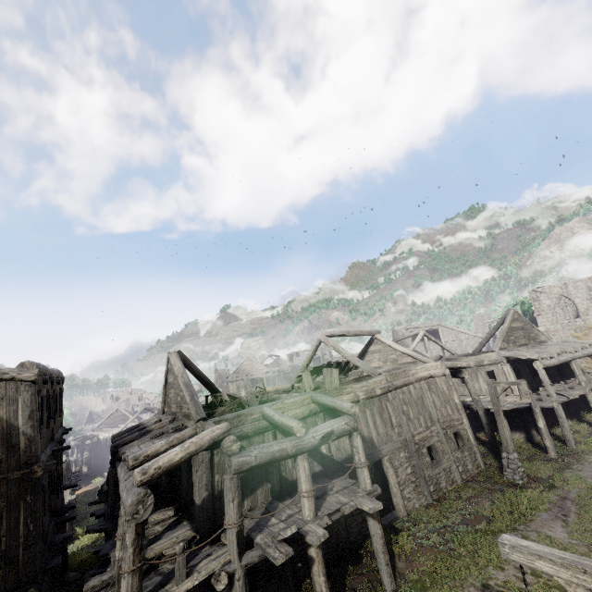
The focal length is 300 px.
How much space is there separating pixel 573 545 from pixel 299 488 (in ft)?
29.8

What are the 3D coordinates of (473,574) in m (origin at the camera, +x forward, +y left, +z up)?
(8.92, -5.34, -8.41)

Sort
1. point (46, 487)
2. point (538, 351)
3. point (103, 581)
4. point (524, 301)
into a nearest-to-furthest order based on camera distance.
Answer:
point (103, 581) < point (46, 487) < point (538, 351) < point (524, 301)

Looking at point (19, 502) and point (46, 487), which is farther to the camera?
point (46, 487)

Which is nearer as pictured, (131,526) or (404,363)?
(131,526)

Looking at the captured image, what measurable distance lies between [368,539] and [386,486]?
5.29m

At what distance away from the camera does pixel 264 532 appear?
27.1 feet

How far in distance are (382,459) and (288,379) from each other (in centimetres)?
4723

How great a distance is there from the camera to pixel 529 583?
27.6ft

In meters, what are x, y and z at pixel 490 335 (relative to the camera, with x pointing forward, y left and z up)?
(24.86, -16.35, -3.30)

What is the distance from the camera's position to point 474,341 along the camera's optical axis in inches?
1785

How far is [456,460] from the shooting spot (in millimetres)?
15383

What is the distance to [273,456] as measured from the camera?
860cm

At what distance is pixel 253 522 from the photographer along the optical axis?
905 centimetres

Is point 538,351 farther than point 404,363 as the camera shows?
Yes

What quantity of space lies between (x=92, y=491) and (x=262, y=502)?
36.8 metres

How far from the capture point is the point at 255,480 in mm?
10266

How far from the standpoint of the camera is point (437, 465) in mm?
14539

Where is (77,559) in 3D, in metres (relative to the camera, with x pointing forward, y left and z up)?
(16.02, 11.84, -14.24)

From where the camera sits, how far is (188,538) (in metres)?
8.77

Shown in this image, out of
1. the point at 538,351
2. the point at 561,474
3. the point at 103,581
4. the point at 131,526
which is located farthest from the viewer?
the point at 538,351

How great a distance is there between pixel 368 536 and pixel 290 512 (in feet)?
15.3

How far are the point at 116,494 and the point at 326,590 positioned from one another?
344 inches
